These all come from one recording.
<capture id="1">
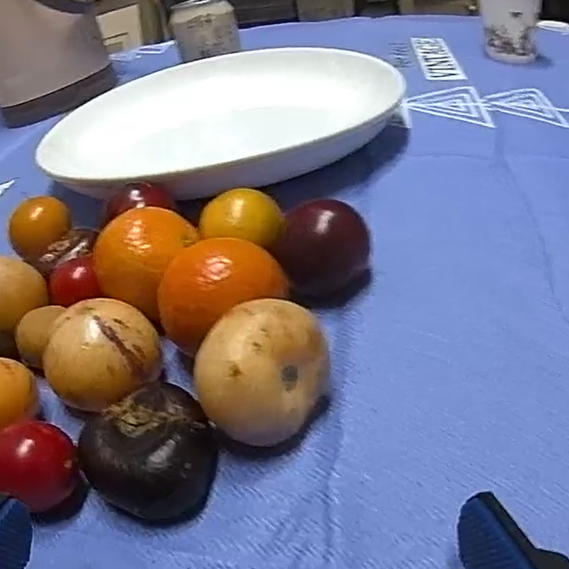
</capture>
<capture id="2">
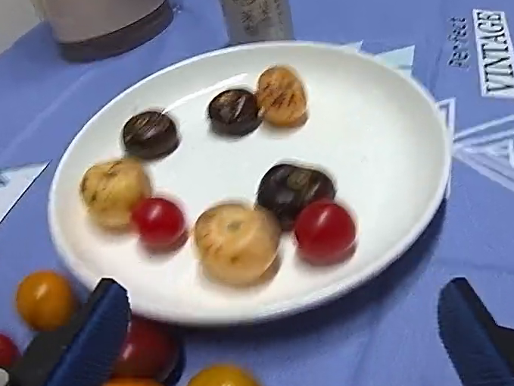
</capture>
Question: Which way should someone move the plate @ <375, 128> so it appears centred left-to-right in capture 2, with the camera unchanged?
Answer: Left

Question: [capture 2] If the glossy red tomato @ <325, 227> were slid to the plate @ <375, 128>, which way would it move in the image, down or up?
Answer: Up

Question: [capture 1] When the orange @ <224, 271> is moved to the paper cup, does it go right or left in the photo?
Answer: Right

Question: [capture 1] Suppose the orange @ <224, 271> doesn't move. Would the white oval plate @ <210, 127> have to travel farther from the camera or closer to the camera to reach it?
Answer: Closer

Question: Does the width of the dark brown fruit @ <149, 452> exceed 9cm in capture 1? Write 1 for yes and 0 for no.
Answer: 0

